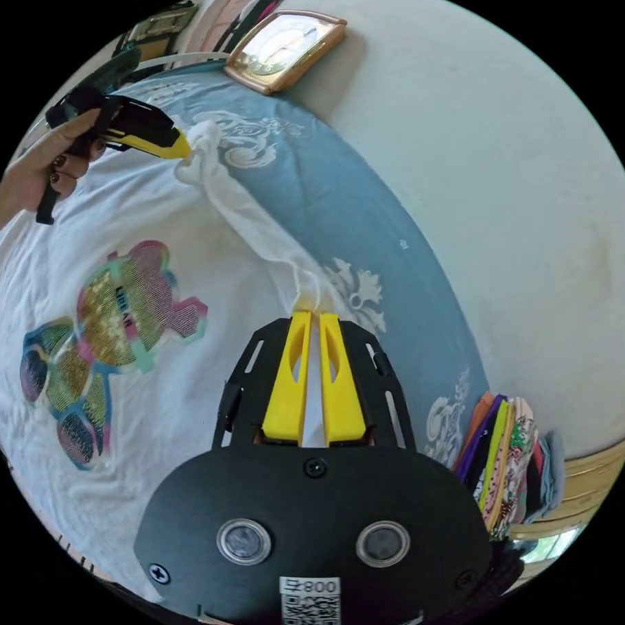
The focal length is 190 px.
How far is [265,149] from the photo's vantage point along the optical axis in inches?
12.90

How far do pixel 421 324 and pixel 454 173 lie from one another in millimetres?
446

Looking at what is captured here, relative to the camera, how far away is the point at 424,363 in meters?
0.384

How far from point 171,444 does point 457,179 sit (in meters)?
0.801

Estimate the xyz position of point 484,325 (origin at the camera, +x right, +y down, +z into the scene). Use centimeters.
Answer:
(62.9, 4.1, 53.1)

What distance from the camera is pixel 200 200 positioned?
0.232m

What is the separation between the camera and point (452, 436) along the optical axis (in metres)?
0.397

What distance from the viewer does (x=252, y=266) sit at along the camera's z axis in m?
0.251

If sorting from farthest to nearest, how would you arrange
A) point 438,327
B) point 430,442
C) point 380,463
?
point 438,327, point 430,442, point 380,463

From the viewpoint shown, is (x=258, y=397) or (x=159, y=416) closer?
(x=258, y=397)

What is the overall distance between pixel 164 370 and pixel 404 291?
45.3 centimetres

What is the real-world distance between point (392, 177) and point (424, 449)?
2.501ft

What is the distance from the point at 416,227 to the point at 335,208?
1.104 feet

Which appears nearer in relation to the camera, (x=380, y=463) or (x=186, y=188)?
(x=380, y=463)

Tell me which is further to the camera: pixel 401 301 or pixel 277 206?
pixel 401 301

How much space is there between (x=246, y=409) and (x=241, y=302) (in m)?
0.187

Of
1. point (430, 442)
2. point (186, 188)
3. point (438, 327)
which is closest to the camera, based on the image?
point (186, 188)

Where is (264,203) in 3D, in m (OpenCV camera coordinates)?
(-0.079, -0.180, 0.285)

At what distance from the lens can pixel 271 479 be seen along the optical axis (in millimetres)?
40

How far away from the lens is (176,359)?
0.180 meters

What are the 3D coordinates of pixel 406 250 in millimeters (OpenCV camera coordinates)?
(246, -165, 456)

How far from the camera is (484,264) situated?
1.457ft

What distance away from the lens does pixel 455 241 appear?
477 millimetres
